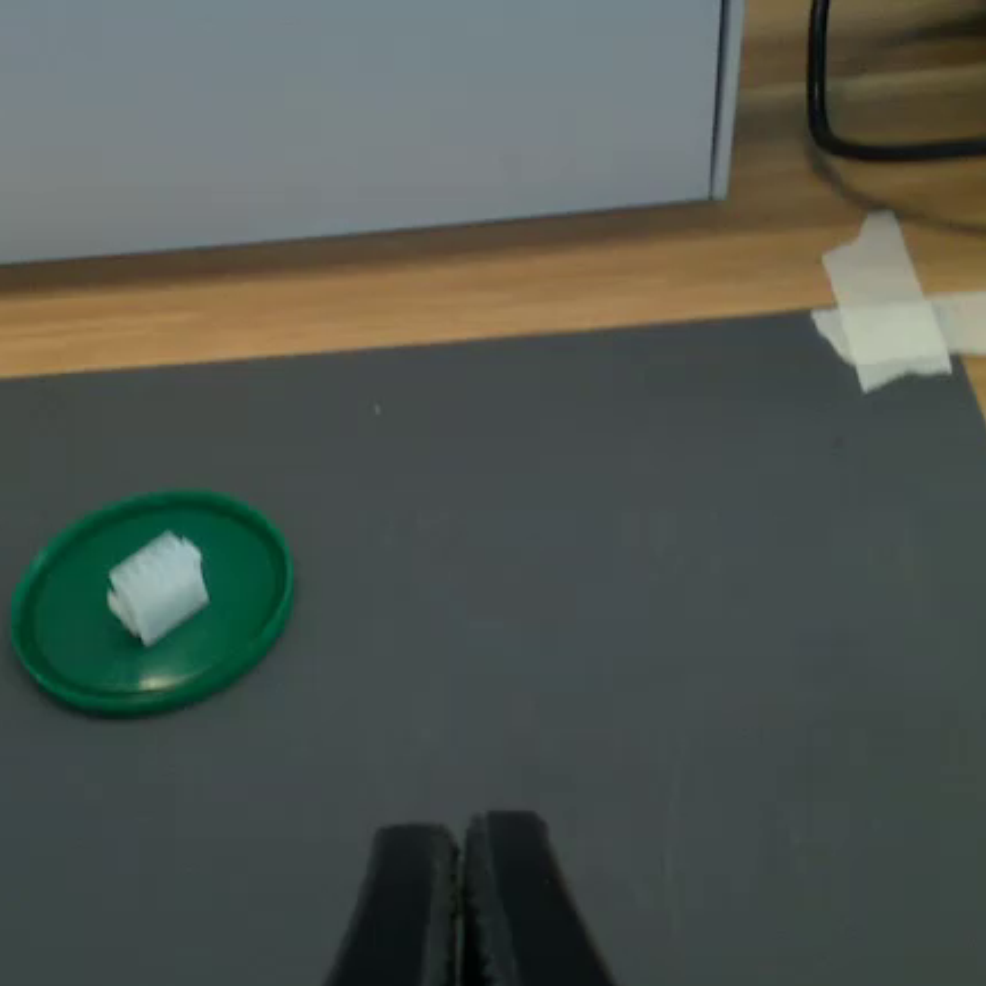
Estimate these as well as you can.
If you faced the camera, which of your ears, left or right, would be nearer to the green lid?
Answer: Right
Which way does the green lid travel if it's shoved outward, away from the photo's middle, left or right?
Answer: Left
